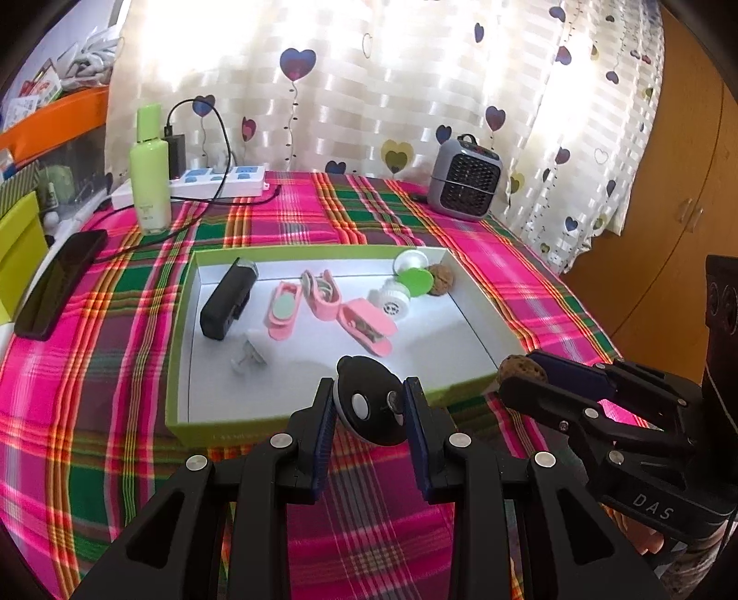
additional distance the small grey clip @ (249,358) beyond the black disc-shaped gadget @ (369,406):
73 mm
spatial distance the green cap @ (413,277) to the point at (439,286):
29 mm
farther target (the white power strip @ (244,184), the pale green bottle @ (150,185)):
the white power strip
distance camera to the green box @ (184,351):
155 mm
